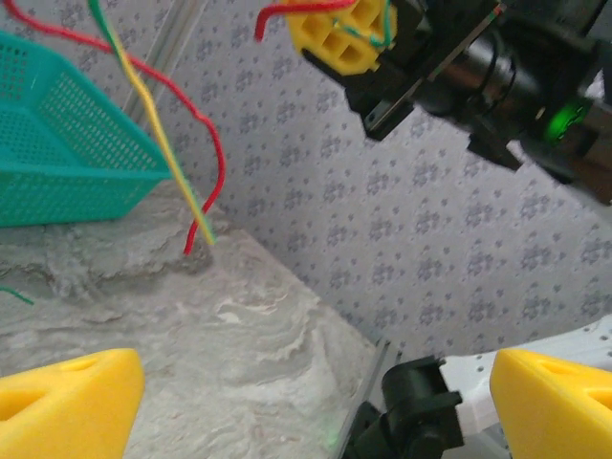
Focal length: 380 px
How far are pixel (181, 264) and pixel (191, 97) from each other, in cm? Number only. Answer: 44.2
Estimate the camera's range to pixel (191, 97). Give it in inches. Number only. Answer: 32.0
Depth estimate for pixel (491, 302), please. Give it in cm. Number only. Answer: 66.1
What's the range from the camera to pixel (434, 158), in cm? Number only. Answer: 66.0
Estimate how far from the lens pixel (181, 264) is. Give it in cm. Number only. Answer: 53.9
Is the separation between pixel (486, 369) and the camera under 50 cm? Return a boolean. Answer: True
